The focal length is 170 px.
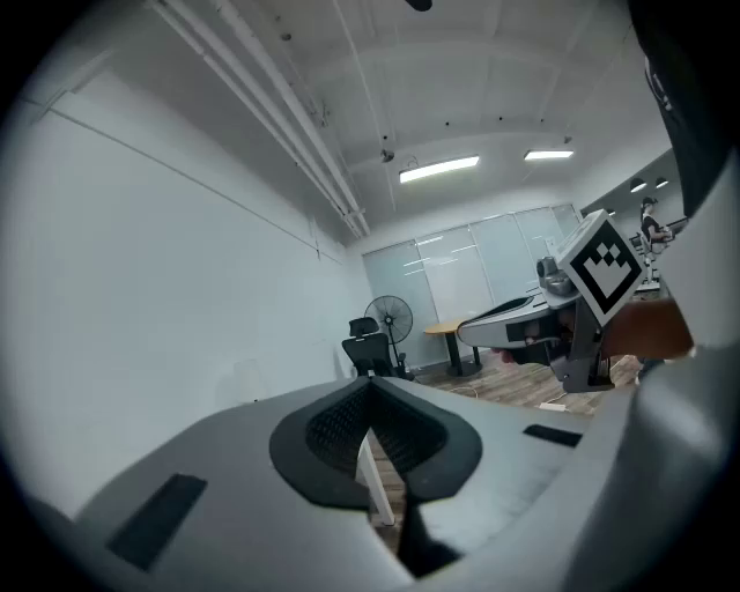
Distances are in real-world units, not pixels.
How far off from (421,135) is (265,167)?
2.410 meters

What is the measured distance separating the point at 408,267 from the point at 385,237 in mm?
756

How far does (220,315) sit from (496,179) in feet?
15.778

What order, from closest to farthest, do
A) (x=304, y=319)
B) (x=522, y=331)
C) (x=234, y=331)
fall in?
(x=522, y=331)
(x=234, y=331)
(x=304, y=319)

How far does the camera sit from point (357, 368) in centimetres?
188.2

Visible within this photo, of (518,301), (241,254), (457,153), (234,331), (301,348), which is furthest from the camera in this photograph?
(457,153)

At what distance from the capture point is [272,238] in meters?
1.332

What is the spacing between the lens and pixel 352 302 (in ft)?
9.706

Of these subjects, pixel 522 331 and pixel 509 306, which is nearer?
pixel 522 331

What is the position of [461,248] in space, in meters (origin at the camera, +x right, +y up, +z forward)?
(1.766, 0.832, 2.985)

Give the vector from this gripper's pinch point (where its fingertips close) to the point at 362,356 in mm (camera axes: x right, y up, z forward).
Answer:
(-63, -647, 1717)

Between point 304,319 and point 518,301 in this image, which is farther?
point 304,319

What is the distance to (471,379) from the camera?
1.975m

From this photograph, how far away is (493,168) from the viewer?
278.8 cm

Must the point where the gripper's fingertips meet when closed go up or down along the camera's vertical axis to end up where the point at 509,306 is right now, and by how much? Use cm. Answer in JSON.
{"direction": "up", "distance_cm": 3.5}

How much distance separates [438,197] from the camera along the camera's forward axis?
313.2 cm

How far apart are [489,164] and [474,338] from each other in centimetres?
453.3

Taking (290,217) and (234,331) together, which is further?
(290,217)

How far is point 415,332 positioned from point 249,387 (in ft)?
9.248

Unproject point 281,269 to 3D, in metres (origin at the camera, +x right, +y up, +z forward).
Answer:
(-0.715, 0.187, 1.362)

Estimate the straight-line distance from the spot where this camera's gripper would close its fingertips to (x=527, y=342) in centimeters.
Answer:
13.3

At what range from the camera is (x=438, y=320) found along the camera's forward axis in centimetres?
298.8

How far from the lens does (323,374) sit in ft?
4.879

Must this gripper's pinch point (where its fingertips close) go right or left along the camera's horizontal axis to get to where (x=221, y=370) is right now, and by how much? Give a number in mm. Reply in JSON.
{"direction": "left", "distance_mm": 708}

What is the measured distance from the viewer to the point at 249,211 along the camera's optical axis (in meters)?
1.113

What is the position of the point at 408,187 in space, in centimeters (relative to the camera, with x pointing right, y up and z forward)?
(85.6, 217.5, 326.4)

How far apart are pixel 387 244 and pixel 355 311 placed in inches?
56.82
